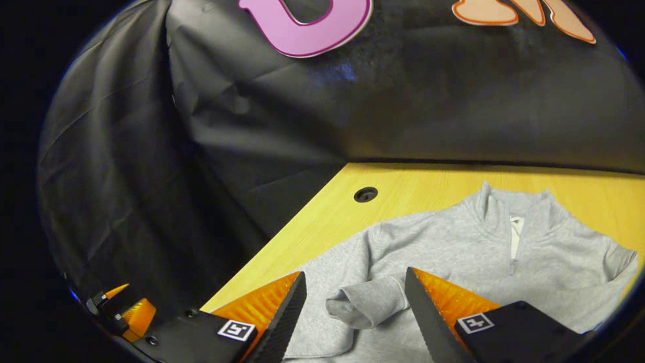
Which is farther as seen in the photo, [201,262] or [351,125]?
[201,262]

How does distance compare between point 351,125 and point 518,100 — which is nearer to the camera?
point 518,100

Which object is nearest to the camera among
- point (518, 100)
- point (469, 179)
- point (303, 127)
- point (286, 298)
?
point (286, 298)

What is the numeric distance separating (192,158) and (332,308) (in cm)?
74.9

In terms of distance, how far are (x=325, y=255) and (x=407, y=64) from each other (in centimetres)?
40.7

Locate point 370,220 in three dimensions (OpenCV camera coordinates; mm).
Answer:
(92, 86, 391)

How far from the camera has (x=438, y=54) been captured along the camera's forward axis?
25.3 centimetres

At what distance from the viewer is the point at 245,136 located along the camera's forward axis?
59.0 centimetres

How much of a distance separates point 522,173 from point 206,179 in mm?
936

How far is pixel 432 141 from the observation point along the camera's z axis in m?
0.380

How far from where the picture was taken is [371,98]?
1.259ft

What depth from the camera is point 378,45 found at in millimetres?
295

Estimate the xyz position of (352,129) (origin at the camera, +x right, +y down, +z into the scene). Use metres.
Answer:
(0.066, -0.134, 0.466)

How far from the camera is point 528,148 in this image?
0.824 ft

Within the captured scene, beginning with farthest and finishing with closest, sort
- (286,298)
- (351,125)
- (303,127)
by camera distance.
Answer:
(303,127), (351,125), (286,298)

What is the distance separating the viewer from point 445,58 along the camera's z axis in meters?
0.251

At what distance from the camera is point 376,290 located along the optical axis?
0.193 meters

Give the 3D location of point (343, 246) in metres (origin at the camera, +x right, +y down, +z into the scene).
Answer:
(0.033, 0.125, 0.342)

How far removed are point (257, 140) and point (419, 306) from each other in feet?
1.943

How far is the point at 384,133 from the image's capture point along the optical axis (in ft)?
1.410

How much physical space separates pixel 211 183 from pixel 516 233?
34.43 inches

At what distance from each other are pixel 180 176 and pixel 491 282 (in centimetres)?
88.0

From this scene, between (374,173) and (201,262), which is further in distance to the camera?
(201,262)
